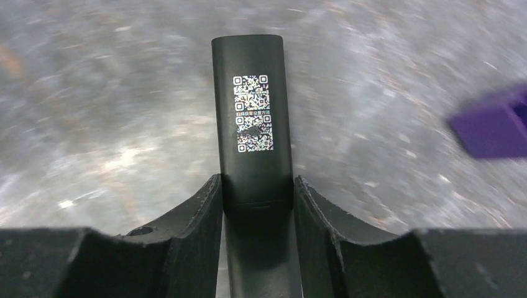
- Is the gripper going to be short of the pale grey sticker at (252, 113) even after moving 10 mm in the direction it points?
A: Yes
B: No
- A
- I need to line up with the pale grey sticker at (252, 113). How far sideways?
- 3 mm to the left
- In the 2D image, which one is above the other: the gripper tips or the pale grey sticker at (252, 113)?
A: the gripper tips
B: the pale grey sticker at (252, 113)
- B
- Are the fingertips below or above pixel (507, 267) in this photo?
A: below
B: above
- B
